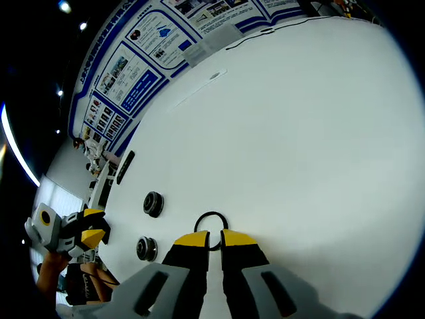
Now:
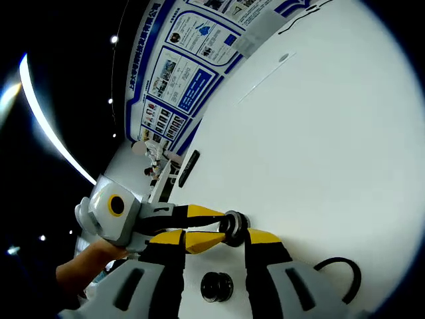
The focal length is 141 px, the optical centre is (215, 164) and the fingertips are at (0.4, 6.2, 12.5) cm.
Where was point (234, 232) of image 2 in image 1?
[152, 205]
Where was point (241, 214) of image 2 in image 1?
[157, 194]
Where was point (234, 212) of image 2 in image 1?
[153, 192]
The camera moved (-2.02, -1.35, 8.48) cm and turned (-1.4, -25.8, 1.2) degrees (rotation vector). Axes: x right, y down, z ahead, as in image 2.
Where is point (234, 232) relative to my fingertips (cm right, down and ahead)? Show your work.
In image 1: (152, 205)
Lens distortion: small
Without the rotation = (152, 205) rotated by (1.4, 25.8, -1.2) degrees = (220, 198)
Shift in y = 198 − 232 = -34 px
Pixels from centre = 198 − 164 = 34 px
Depth = (focal length × move down − pixels from centre × move ahead) ÷ shift = (141 × (-1.35) − 34 × 8.48) ÷ (-34) = (-190.35 − 288.32) ÷ (-34) = -478.67 ÷ (-34) = 14.1 cm
Right of the camera ≈ 2.1 cm
Down from the camera ≈ 7.4 cm
Offset = (right, down, depth) − fingertips = (2.1, 7.4, 14.1) − (0.4, 6.2, 12.5) = (1.7, 1.2, 1.6) cm
If I closed now, would that point be between the fingertips? no
